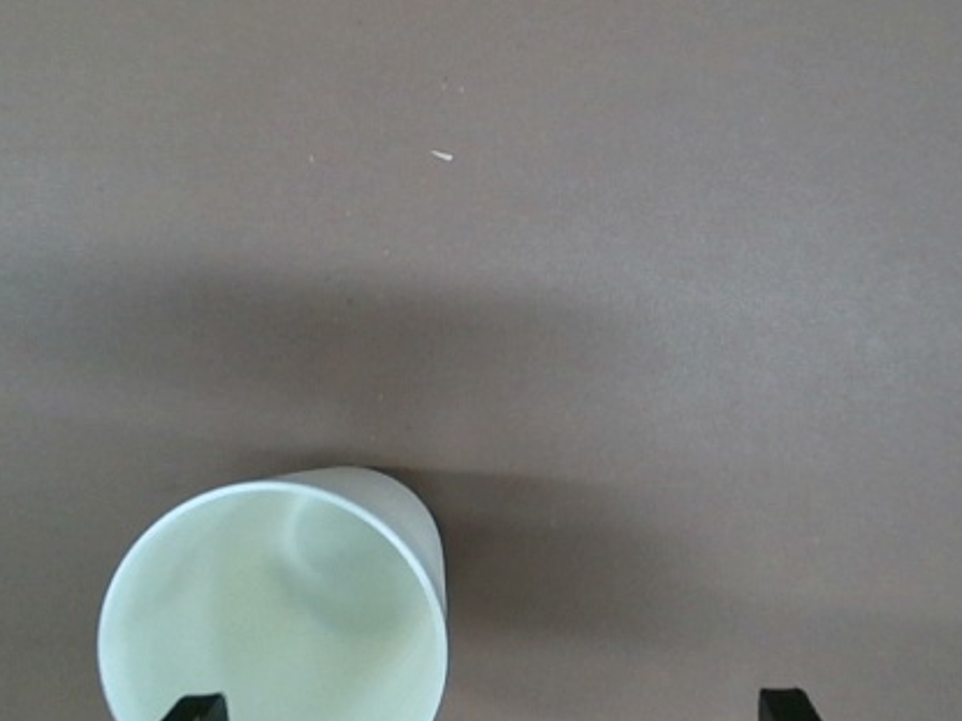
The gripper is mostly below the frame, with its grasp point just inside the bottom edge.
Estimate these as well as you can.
Q: L/R offset to the cup located at column 279, row 643 from the tips?
a: right by 0.065 metres
b: left by 0.065 metres
A: b
Q: how far ahead along the gripper direction is the cup located at column 279, row 643
a: 0.187 metres
b: 0.086 metres
c: 0.276 metres
d: 0.127 metres
A: b
